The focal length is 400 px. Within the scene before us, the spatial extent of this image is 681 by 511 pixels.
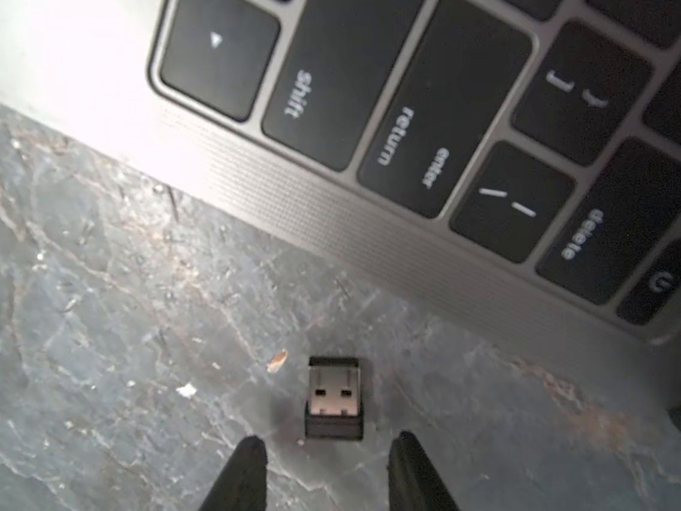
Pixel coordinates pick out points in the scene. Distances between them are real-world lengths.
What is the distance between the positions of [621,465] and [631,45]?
94 millimetres

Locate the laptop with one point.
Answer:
[58,15]

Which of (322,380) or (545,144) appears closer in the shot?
(545,144)

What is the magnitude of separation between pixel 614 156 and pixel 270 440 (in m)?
0.097

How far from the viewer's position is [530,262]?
0.260 ft

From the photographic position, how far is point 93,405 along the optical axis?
104mm

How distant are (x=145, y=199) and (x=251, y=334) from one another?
0.120 feet

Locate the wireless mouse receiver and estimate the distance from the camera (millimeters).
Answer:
[334, 399], 96 millimeters

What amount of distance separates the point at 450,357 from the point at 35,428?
11.1 centimetres

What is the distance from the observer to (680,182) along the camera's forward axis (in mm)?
73

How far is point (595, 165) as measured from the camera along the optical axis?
7.3 cm

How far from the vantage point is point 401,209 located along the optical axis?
7.6 centimetres

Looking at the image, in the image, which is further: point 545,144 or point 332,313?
point 332,313

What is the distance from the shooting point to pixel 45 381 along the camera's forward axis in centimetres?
10.2

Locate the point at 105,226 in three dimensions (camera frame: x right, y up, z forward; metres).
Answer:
(-0.051, 0.006, 0.085)

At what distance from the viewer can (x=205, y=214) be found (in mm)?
84

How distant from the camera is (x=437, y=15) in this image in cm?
6.4

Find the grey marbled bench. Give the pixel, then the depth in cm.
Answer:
[58, 378], 10.1 cm

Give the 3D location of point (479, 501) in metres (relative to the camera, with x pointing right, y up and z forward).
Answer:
(0.037, -0.062, 0.112)

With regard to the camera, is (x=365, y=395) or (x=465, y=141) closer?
(x=465, y=141)
